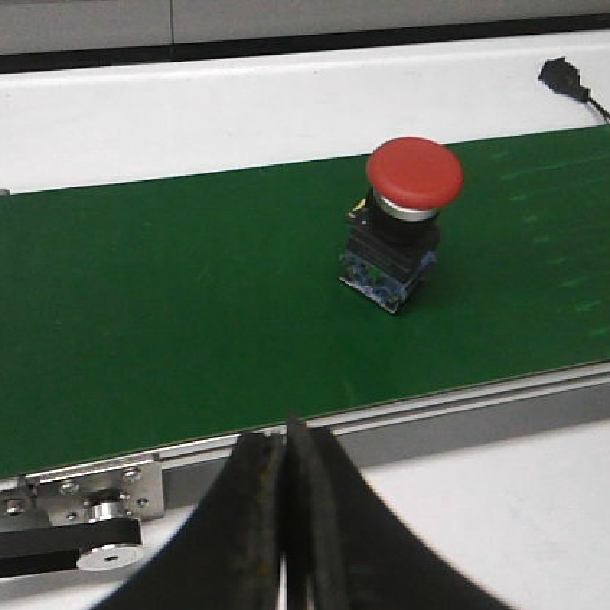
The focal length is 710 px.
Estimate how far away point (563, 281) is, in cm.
35.2
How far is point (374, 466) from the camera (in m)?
0.366
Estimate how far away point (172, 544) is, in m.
0.081
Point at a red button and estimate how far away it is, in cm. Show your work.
Location: (413, 172)
Edge pixels: (368, 173), (462, 173)
Size in the image = 462 - 368 = 94 px
Real size ~ 3.6 cm
Distance = focal length * real size / size in the image = 710 * 3.6 / 94 = 27.2 cm
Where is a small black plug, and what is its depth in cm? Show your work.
Location: (560, 75)
Edge pixels: (545, 63), (588, 99)
Size in the image = sqrt((588 - 545)**2 + (99 - 63)**2) = 56 px
Real size ~ 4.3 cm
Distance = focal length * real size / size in the image = 710 * 4.3 / 56 = 54.5 cm
